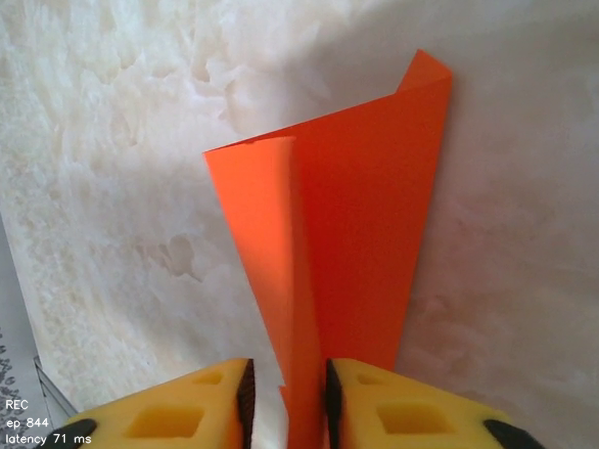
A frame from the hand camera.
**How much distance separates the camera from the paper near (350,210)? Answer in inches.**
4.7 in

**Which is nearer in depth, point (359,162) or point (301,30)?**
point (359,162)

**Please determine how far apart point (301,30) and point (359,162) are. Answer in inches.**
2.4 in

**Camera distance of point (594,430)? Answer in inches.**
4.3 in

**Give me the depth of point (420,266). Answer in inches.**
5.2 in

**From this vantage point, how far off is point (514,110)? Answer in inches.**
4.1 in

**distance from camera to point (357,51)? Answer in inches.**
5.1 in

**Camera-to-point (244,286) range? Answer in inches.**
8.0 in

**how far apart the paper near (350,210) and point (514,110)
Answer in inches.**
1.9 in

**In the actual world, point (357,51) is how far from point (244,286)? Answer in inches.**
4.8 in

